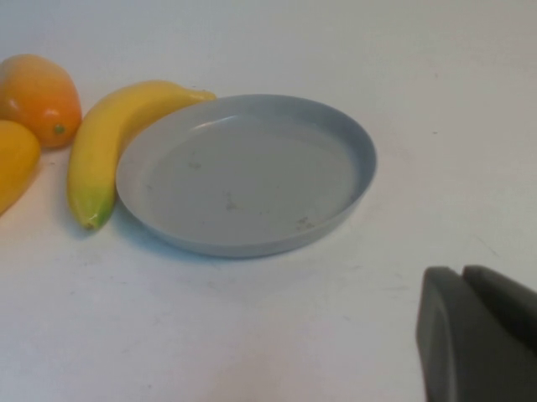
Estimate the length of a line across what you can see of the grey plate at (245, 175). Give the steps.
True size ≈ 17.8 cm
Opposite edges: (117, 175), (372, 175)
Size in pixels = 372 - 117 = 255 px
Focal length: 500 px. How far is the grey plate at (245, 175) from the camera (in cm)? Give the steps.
Depth = focal length × true size / size in pixels = 500 × 17.8 / 255 = 34.9 cm
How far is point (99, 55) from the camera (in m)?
0.550
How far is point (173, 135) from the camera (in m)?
0.407
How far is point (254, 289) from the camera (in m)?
0.290
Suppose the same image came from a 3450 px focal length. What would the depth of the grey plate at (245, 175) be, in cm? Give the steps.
Depth = focal length × true size / size in pixels = 3450 × 17.8 / 255 = 240.8 cm
